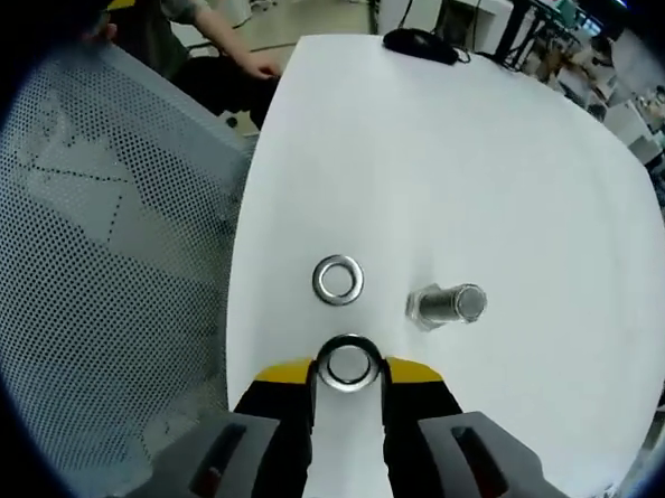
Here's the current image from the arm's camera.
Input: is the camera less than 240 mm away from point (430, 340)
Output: Yes.
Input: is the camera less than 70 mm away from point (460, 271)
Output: No.
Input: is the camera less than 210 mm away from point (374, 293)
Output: Yes.
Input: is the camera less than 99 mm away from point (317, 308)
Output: No.
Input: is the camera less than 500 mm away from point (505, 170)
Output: Yes.
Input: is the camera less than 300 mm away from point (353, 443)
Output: Yes.
